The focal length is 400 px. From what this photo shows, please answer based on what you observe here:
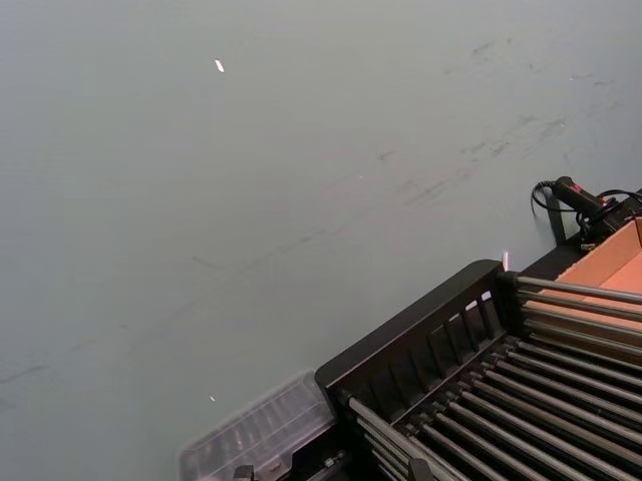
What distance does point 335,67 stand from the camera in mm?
410

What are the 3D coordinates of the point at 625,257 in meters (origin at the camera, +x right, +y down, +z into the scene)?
(0.344, 0.019, 0.450)

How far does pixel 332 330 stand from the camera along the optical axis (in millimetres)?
439

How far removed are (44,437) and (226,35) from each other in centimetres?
39.1

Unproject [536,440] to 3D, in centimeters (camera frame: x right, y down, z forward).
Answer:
(14.8, 14.0, 27.6)

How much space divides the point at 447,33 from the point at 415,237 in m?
0.24

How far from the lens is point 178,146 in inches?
14.08

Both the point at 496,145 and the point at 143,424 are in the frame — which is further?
the point at 496,145

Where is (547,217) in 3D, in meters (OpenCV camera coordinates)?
(0.317, -0.032, 0.563)

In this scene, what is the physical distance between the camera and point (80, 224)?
1.094 ft

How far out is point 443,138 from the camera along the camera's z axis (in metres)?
0.48

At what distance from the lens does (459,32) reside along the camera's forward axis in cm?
46.9

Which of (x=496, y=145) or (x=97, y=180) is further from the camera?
(x=496, y=145)

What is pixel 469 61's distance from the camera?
48.1cm

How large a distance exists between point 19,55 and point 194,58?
13.1 centimetres

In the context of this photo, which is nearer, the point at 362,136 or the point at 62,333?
the point at 62,333

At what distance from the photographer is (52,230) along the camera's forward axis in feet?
1.07

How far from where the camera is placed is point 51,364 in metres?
0.34

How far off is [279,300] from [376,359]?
0.12m

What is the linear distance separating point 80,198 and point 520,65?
0.53m

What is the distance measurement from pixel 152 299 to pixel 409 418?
0.830 feet
